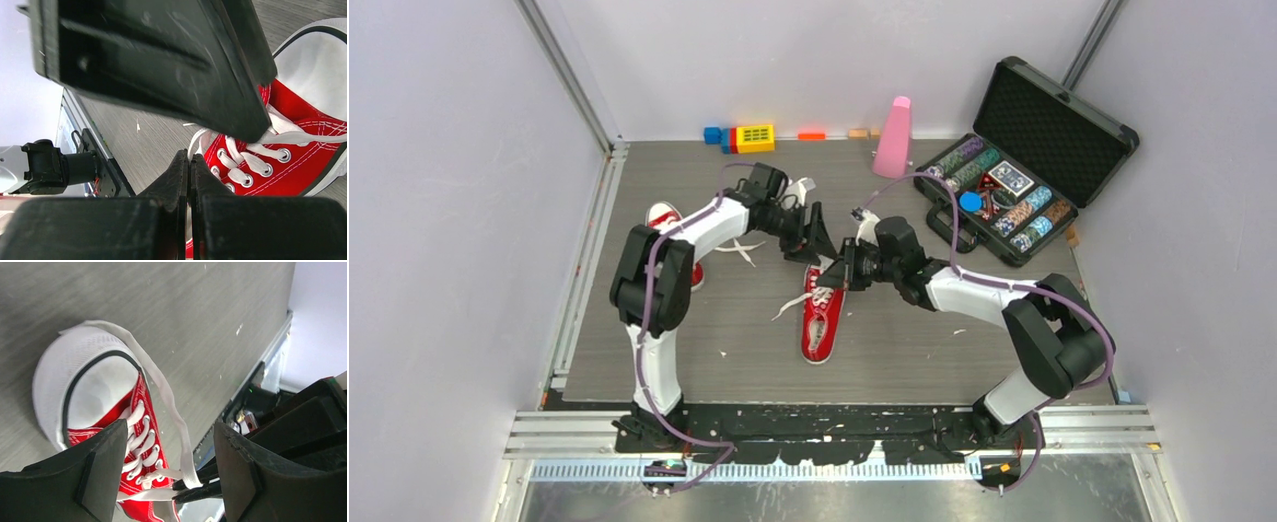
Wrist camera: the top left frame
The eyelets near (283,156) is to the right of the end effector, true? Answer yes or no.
yes
